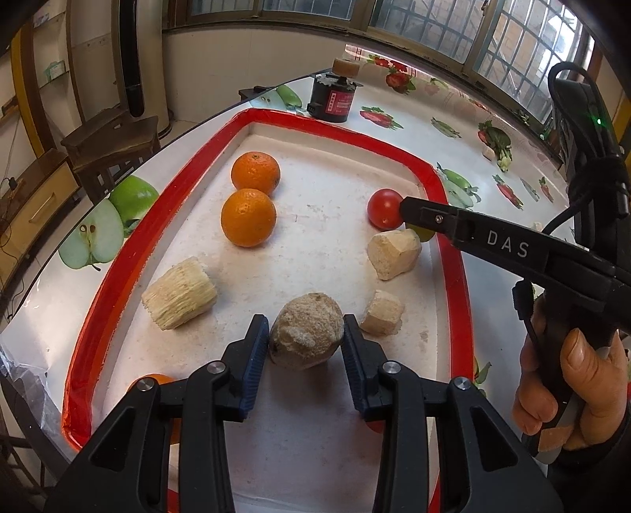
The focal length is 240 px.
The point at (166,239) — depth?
0.140 m
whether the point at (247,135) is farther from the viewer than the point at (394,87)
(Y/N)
N
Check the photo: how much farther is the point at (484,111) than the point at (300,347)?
0.297 m
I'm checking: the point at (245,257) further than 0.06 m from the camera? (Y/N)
Y
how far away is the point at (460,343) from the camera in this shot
0.123 m
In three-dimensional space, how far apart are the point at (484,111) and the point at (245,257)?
0.659 m
